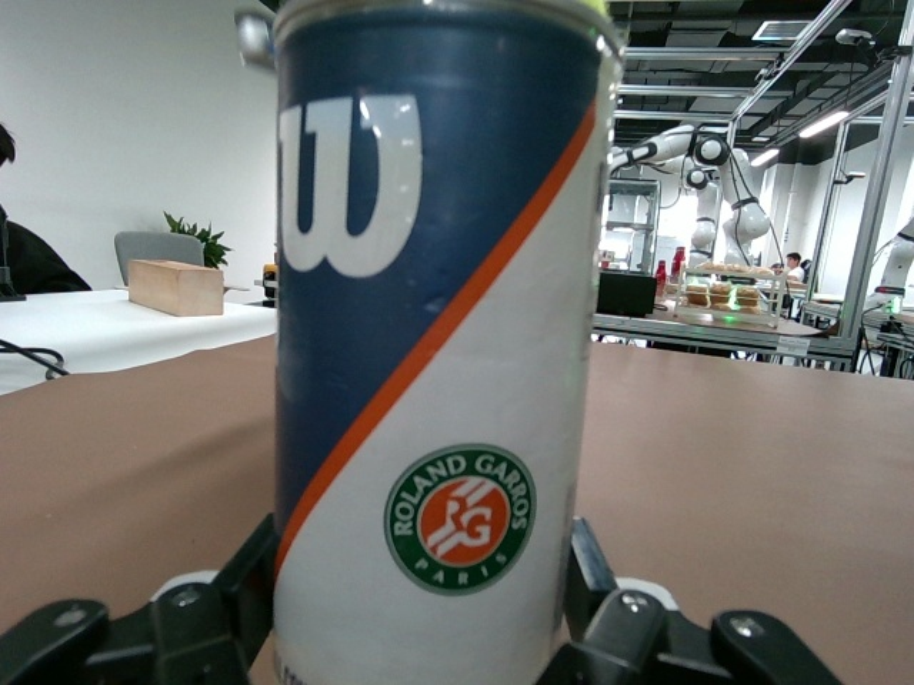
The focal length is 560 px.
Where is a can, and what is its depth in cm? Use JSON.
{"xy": [446, 122], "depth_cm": 8.8}
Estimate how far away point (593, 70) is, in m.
0.096
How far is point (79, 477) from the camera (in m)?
0.357
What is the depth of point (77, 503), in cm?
32.6
